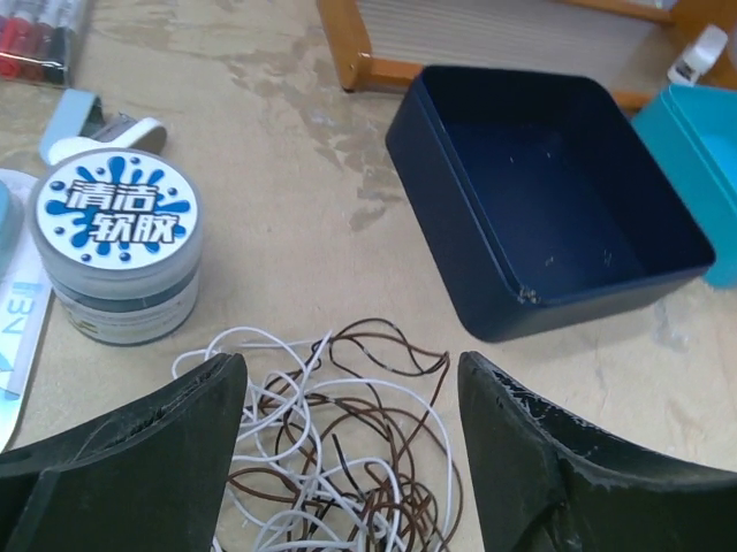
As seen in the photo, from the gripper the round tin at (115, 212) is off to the left.
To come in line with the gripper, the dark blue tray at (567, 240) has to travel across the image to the left.
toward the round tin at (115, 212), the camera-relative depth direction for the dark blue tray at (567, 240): closer
